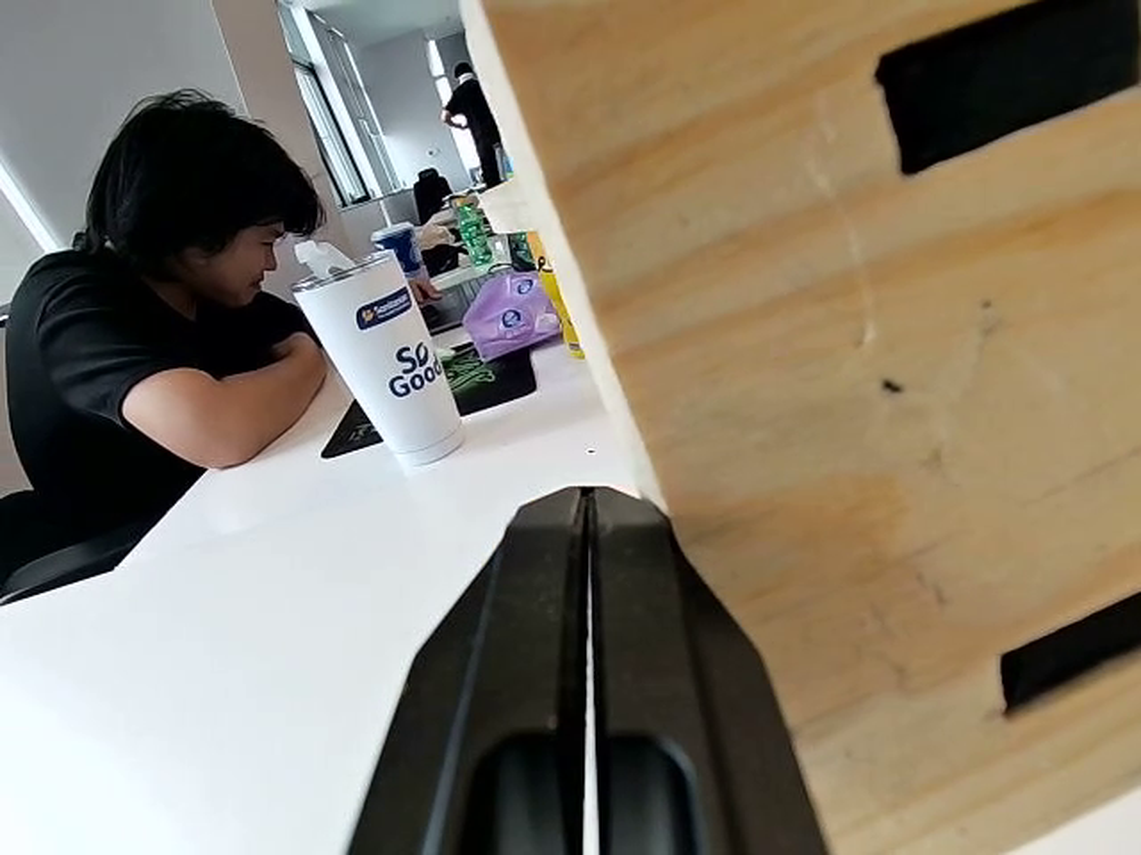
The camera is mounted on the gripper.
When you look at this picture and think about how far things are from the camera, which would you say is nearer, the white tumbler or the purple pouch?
The white tumbler
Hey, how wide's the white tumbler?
3.0 inches
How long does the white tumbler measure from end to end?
6.6 inches
